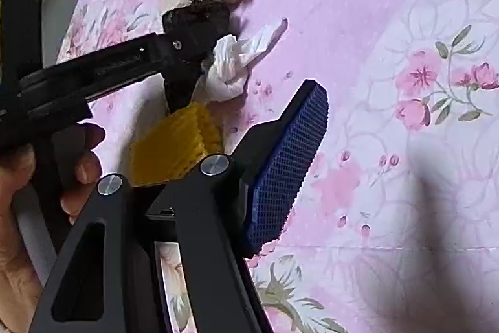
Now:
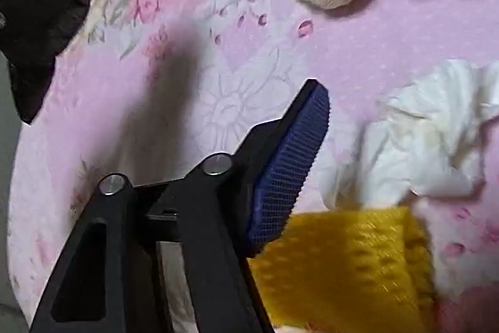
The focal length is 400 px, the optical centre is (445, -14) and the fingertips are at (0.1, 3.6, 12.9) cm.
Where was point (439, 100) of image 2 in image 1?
[218, 56]
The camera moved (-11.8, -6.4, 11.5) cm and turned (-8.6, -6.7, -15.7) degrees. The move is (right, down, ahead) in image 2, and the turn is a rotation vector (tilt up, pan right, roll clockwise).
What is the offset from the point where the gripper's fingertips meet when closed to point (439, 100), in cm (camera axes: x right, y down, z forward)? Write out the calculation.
Match in image 1: (218, 56)
Lens distortion: too large to triangulate
Depth by eye ≈ 11.9 cm
Right of the camera = (x - centre x) · depth / focal length = (439 - 445) · 11.9 / 400 = -0.2 cm
Down from the camera = (y - centre y) · depth / focal length = (100 - (-14)) · 11.9 / 400 = 3.4 cm
Offset = (right, down, depth) - fingertips = (-0.2, 3.4, 11.9) - (0.1, 3.6, 12.9) = (-0.3, -0.2, -1.0) cm
If I closed now, would that point be between the fingertips? yes
